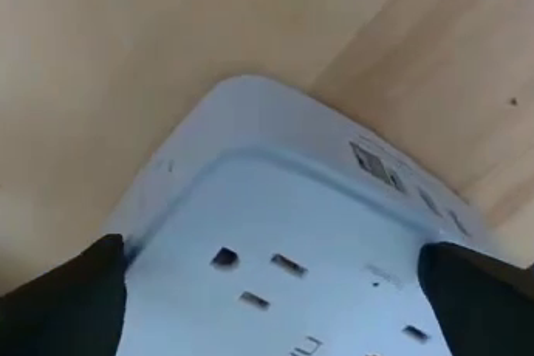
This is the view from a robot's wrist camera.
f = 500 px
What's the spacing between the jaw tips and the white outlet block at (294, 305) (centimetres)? The Euclidean distance from the gripper fingertips to the white outlet block at (294, 305) is 1.3 centimetres.
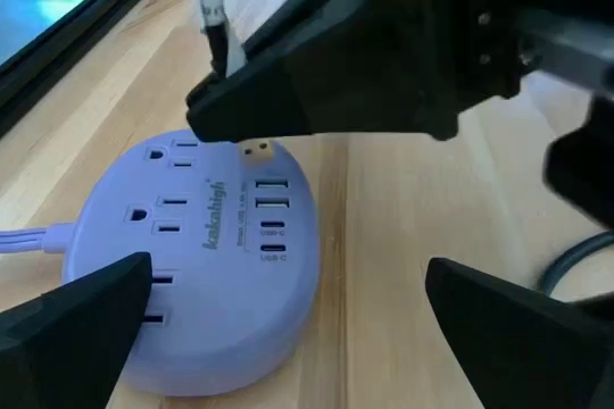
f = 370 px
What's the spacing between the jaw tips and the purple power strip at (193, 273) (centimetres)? The Euclidean distance from the gripper fingertips to the purple power strip at (193, 273) is 3.0 centimetres.
